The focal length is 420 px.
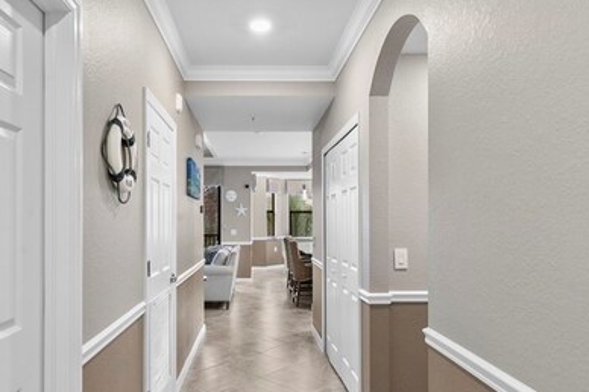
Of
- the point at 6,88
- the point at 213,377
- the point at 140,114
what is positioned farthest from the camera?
the point at 213,377

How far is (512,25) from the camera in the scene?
125 cm

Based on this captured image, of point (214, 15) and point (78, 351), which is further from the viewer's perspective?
point (214, 15)

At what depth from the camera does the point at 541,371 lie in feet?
3.63

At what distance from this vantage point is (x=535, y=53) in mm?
1158

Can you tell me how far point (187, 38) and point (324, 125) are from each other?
5.85ft

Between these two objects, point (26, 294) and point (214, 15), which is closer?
point (26, 294)

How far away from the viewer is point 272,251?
458 inches

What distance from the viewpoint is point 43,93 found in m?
1.29

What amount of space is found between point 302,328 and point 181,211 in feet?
8.64

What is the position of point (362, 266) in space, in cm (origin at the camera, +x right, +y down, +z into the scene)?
(43, 47, 281)

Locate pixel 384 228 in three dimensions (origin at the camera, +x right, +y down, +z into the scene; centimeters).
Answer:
(56, 21, 273)

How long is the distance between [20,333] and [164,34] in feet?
7.32

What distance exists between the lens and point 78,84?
4.40 feet

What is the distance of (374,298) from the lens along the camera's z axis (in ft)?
8.85

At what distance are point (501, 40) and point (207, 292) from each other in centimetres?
581

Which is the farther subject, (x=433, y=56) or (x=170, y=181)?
(x=170, y=181)

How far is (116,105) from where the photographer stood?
5.95 feet

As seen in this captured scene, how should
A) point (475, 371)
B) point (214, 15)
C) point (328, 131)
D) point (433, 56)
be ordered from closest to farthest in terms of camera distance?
point (475, 371), point (433, 56), point (214, 15), point (328, 131)

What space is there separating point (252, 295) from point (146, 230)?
224 inches

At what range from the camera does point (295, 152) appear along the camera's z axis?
880 cm

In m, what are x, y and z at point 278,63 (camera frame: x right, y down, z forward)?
(-0.15, -1.12, 3.65)

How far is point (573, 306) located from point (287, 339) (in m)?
4.13
